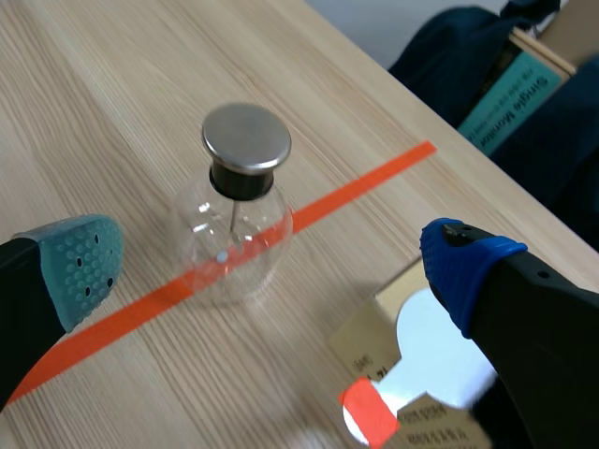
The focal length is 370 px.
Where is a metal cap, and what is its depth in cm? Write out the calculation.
Location: (246, 137)
Edge pixels: (203, 139), (290, 139)
Span in the image = 290 − 203 = 87 px
Actual span ≈ 4.8 cm
Distance = focal length × actual span ÷ span in the image = 370 × 4.8 ÷ 87 = 20.4 cm
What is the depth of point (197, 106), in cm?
43.5
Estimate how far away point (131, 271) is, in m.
0.313
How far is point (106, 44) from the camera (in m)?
0.463
